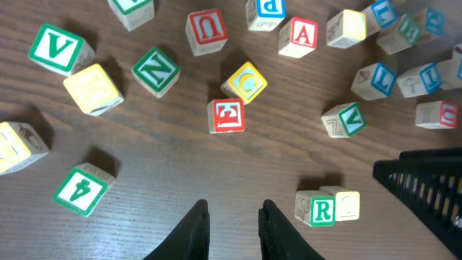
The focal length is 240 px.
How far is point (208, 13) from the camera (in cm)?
21.3
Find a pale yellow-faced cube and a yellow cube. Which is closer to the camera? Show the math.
Pale yellow-faced cube: pixel (90, 87), depth ≈ 18.5 cm
Yellow cube: pixel (242, 87), depth ≈ 22.0 cm
Depths: 18.5 < 22.0
Closer: pale yellow-faced cube
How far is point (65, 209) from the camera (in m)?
0.20
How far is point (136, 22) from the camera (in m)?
0.21
